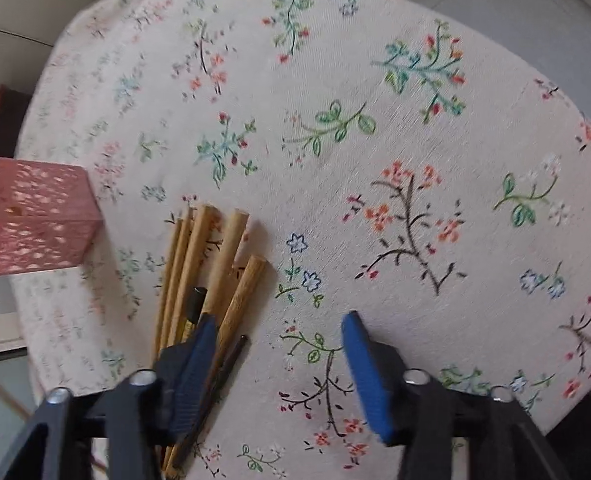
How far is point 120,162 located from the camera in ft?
0.647

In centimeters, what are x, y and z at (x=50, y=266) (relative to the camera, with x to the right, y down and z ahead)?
(-21.2, 2.2, 19.8)

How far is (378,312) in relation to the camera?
125mm

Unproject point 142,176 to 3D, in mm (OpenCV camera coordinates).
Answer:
(-104, -44, 185)

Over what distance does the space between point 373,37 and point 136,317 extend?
229mm

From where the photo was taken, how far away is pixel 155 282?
180mm

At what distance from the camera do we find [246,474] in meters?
0.155

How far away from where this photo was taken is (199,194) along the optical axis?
0.163m

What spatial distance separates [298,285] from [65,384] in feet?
1.176

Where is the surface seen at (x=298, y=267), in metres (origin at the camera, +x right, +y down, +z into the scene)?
(0.001, 0.013, 0.140)

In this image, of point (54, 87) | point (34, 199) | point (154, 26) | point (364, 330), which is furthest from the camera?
point (54, 87)

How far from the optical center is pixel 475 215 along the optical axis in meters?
0.107

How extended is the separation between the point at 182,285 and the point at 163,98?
12.8 centimetres

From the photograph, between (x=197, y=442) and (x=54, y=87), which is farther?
(x=54, y=87)

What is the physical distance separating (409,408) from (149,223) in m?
0.178

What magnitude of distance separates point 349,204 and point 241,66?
0.102 meters

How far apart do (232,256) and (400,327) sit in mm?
87

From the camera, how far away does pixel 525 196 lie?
0.319 feet

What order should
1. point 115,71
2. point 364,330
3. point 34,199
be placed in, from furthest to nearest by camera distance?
point 115,71 > point 34,199 > point 364,330

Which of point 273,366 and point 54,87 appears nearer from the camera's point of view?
point 273,366

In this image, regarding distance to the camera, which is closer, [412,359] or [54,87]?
[412,359]

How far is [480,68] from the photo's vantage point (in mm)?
101

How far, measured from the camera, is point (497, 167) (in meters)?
0.102
